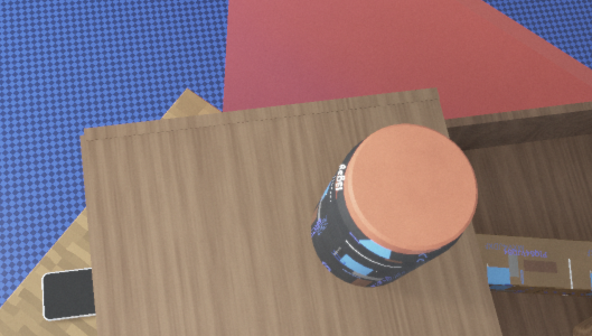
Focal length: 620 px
Judge whether the jar at <394, 205> lies more than 200 millimeters away from the camera.
Answer: Yep.
checking depth order, the spot at pixel <484, 272> or the spot at pixel <560, 306> nearer the camera?
Answer: The spot at pixel <484, 272>.
depth from camera for the spot at pixel <263, 53>
Give it in millimetres. A rough figure will do.
Answer: About 1113 millimeters.
Compared with the spot at pixel <180, 205>, is the spot at pixel <560, 141> closer to the camera?
Answer: Nope.
Tell me which of the spot at pixel <8, 281> and the spot at pixel <569, 314> sits nearer to the lens.
Answer: The spot at pixel <569, 314>.
How long would a straight line from the jar at <394, 205> to the spot at pixel <484, 272> be in millimetres? A rough figure will do.
Answer: About 163 millimeters.
So how far is the spot at pixel <180, 205> from the spot at pixel <569, 314> in millimetres? A rough figure will do.
Answer: About 379 millimeters.
